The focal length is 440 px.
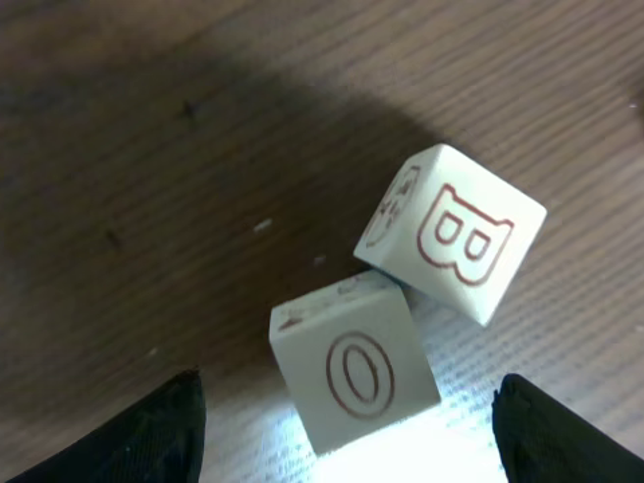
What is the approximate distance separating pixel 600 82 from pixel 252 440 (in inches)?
5.82

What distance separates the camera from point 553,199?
0.418 ft

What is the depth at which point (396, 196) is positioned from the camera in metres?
0.106

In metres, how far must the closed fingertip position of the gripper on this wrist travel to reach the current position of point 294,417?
0.035

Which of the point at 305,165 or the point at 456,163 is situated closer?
the point at 456,163

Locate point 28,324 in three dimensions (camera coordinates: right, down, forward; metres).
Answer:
(-0.075, 0.021, 0.117)

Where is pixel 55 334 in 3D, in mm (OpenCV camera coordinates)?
(-69, 24, 117)

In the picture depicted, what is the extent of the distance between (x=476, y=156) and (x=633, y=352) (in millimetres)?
81

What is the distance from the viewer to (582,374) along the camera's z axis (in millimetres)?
130

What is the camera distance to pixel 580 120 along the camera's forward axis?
12.7cm

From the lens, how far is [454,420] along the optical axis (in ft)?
0.417

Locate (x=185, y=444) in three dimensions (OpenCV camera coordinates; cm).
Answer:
(-2.7, 4.1, 9.0)

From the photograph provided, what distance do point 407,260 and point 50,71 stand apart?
0.335 feet

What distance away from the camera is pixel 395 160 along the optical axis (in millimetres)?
123

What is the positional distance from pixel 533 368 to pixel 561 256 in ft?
0.116

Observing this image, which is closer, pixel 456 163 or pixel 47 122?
pixel 456 163

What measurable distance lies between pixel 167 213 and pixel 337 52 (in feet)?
0.210

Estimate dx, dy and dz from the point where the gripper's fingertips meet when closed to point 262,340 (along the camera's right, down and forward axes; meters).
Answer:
(-0.022, -0.007, 0.026)

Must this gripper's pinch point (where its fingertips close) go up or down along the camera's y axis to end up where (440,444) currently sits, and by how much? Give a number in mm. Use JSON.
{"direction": "down", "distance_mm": 27}

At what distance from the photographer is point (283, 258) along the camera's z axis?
121 millimetres

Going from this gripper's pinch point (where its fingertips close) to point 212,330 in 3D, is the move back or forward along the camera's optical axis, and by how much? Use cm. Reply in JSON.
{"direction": "forward", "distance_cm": 2.5}

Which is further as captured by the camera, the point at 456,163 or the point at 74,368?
the point at 74,368

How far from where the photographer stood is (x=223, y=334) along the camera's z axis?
4.75 inches

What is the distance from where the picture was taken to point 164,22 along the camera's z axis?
0.383 ft

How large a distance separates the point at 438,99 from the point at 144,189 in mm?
85
